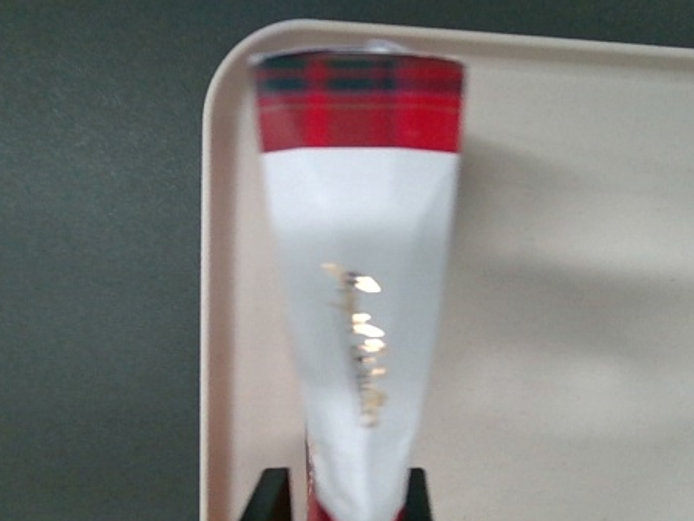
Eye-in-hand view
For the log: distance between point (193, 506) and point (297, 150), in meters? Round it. Around 0.18 m
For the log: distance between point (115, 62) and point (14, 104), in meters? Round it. Around 0.04 m
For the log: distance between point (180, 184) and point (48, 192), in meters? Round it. Around 0.05 m
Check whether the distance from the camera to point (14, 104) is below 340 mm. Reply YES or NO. YES
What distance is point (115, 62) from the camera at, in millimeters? Around 218 mm
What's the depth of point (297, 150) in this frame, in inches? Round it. Around 4 in
